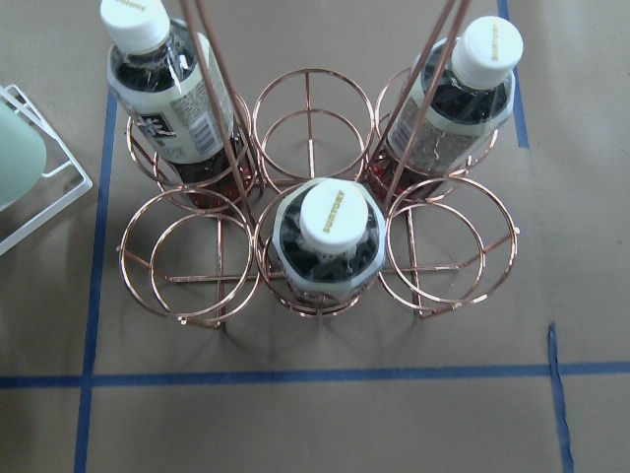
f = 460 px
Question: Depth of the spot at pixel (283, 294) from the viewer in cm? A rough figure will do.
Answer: 41

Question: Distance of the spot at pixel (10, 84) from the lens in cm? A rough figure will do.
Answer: 45

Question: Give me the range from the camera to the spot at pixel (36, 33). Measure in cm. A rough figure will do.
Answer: 47

